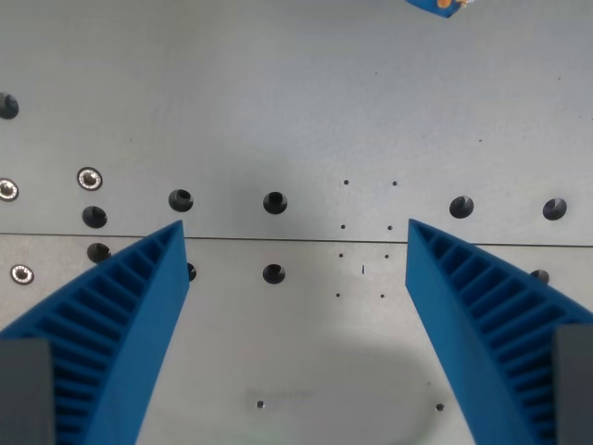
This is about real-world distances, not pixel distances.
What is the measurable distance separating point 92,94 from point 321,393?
0.308 m

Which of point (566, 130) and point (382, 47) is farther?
point (566, 130)

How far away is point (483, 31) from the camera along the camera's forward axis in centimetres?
37.1

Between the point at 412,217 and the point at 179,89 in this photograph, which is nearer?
the point at 179,89

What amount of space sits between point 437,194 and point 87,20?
0.269 m

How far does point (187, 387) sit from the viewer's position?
1.618ft

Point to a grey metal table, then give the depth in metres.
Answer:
(278,111), 0.391 metres

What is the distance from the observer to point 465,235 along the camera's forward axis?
0.434 m

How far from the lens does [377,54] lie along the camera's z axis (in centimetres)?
37.6

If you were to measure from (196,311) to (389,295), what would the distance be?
0.158m

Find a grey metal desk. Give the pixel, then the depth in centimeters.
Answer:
(296, 111), 39.1 centimeters

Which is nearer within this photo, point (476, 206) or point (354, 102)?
point (354, 102)

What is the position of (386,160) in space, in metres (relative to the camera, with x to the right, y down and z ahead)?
(0.063, -0.049, 0.408)

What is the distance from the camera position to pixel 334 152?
404 millimetres

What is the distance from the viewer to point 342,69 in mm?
379

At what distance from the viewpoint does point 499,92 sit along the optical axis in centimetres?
38.7

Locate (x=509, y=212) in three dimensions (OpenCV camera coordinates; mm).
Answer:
(159, -12, 426)

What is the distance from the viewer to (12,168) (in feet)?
1.331

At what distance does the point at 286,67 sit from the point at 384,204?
124mm
